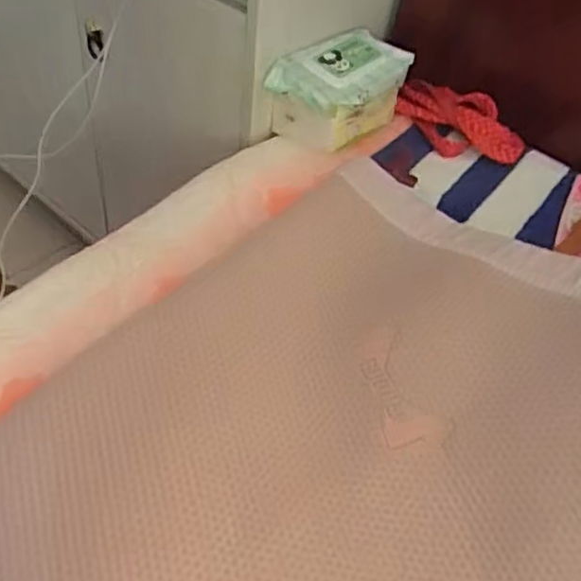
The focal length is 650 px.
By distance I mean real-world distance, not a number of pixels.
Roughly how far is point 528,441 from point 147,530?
0.282 meters

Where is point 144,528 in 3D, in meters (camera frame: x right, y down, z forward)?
(-0.100, 0.163, 0.455)

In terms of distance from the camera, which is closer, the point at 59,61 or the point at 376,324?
the point at 376,324

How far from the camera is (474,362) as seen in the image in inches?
20.85

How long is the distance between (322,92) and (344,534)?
0.436 m

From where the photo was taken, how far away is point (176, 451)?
0.485 meters

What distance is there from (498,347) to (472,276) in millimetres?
71

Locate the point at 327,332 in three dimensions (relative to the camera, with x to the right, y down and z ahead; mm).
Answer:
(32, 36, 555)

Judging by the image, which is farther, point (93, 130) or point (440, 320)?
point (93, 130)

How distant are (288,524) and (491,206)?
41.1 cm

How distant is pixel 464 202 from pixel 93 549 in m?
0.488

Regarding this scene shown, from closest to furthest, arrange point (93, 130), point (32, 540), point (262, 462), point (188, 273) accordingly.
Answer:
1. point (32, 540)
2. point (262, 462)
3. point (188, 273)
4. point (93, 130)

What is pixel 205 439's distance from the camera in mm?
493

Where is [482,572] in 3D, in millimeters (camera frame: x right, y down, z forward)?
(130, 190, 446)

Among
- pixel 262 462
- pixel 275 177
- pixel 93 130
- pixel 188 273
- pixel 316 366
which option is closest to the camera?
pixel 262 462

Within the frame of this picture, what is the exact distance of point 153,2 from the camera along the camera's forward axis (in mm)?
865

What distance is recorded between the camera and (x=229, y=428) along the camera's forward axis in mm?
501

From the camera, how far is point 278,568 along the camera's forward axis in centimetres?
44.8

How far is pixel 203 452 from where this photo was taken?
19.21 inches

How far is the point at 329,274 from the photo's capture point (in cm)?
57.8

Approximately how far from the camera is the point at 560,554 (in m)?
0.440

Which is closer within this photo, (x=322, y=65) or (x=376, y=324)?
(x=376, y=324)

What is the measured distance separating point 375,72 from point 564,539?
1.643 feet
